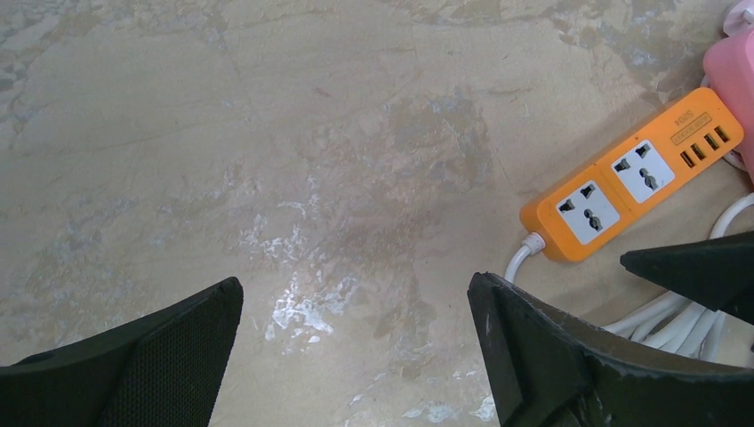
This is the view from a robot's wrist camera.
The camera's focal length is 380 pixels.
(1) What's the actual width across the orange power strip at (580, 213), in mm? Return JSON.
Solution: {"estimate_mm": 51}
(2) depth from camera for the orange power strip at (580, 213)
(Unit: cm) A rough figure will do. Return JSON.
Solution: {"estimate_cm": 26}
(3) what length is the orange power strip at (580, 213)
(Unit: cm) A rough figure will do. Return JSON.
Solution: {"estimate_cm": 16}
